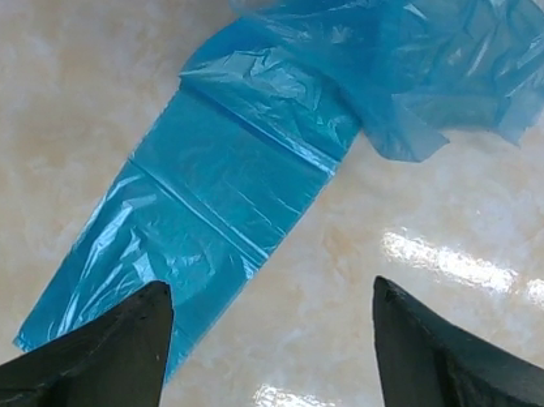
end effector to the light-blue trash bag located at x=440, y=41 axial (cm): 19
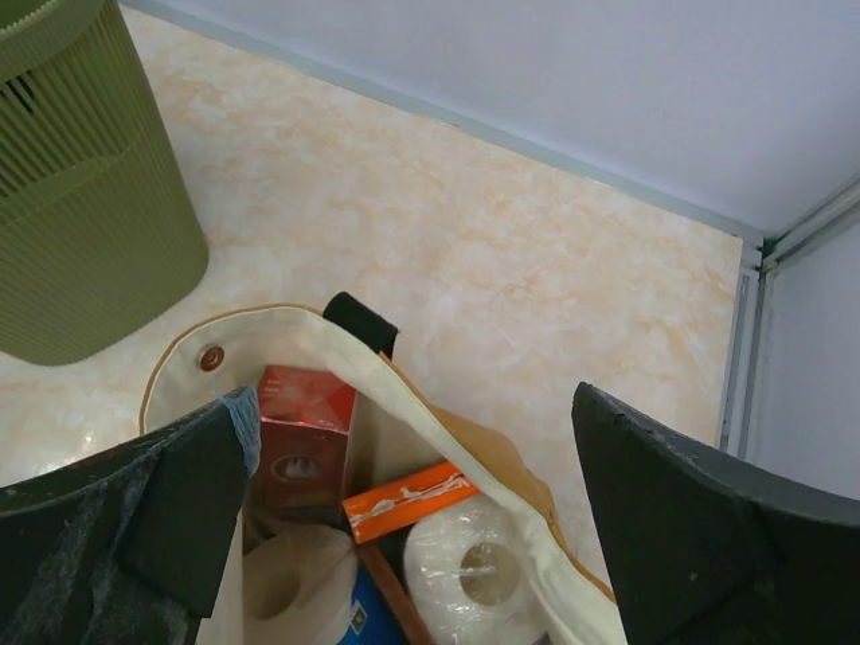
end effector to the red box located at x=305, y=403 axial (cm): 7
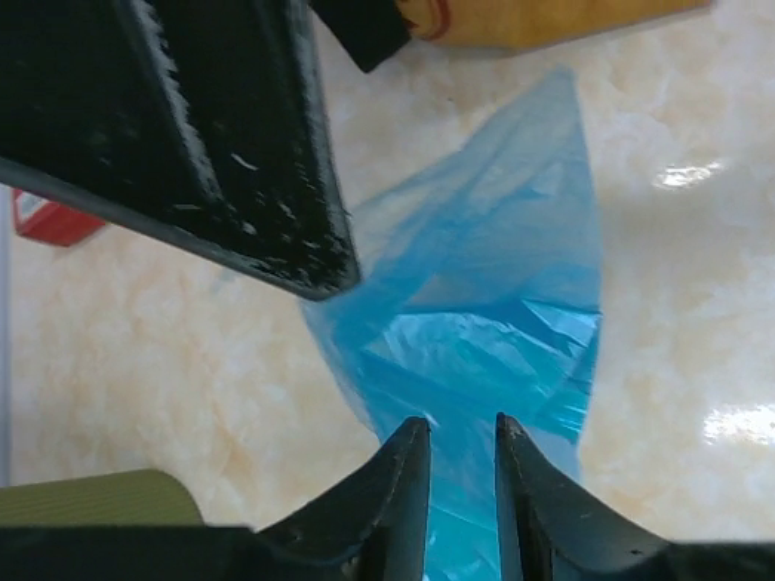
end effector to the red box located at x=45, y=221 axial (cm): 27
